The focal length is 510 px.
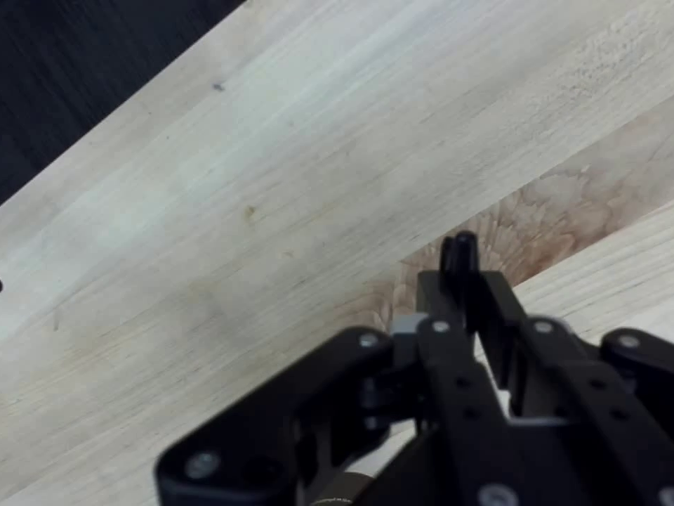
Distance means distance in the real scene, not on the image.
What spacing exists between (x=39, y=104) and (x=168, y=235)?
47.98 inches

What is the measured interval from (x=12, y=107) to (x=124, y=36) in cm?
35.3

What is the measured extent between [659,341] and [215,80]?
236mm

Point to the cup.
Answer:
(343, 485)

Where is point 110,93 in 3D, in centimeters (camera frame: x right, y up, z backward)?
(-52.6, 37.2, -124.2)

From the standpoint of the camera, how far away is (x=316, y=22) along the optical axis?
25.5 centimetres

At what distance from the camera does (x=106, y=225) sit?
0.31 metres

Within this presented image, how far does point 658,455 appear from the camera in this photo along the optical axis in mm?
74

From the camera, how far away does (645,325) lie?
0.25m

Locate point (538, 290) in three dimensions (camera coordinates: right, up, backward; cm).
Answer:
(10.3, -1.9, -25.6)

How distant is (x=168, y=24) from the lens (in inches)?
46.13

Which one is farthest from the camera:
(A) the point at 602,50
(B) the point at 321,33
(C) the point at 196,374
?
(C) the point at 196,374

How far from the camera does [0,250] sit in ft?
1.07

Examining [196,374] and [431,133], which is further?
[196,374]

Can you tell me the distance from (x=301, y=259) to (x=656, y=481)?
8.83 inches

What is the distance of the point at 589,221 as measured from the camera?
0.799ft

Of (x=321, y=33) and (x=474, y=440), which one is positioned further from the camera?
(x=321, y=33)

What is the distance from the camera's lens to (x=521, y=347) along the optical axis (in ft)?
0.40
